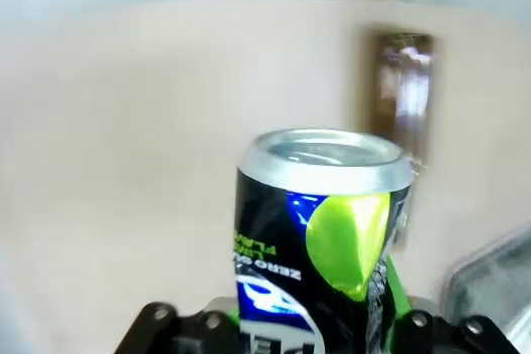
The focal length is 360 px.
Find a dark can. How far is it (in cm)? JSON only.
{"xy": [323, 191], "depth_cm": 9.6}
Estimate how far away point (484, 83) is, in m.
0.377
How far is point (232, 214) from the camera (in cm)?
30.8
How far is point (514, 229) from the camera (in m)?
0.505
